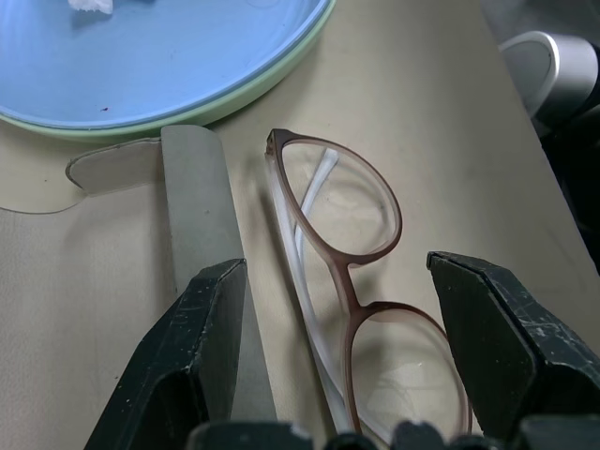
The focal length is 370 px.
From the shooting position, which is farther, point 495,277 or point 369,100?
point 369,100

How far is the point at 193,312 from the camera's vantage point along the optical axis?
72 mm

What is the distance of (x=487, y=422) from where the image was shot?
7.4 cm

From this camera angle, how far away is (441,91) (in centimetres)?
14.8

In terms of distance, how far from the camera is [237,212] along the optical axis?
0.432 feet

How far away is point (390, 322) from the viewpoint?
0.118 meters

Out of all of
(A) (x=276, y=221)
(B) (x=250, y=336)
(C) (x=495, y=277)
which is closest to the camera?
(C) (x=495, y=277)

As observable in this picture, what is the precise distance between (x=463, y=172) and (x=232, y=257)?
0.089m

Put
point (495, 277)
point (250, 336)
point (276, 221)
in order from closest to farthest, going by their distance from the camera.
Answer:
point (495, 277) < point (250, 336) < point (276, 221)

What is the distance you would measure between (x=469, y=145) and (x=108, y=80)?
15.9 centimetres

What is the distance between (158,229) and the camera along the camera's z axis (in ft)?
0.442

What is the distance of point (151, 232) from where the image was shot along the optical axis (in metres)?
0.134

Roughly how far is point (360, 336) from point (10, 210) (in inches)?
5.31

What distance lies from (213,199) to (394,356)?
7.5 centimetres

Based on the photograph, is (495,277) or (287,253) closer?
(495,277)

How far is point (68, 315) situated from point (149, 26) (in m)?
0.137

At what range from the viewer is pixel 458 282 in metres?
0.089

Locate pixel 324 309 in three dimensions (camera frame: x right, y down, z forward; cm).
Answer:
(0.8, 2.7, 11.9)

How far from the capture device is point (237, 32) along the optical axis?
0.166 metres

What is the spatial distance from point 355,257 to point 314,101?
6.6 centimetres

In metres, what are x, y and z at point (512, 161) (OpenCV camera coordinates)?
(0.079, -0.025, 0.137)

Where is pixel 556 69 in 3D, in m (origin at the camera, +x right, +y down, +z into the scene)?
(0.197, -0.122, 0.281)

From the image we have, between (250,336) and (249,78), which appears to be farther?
(249,78)
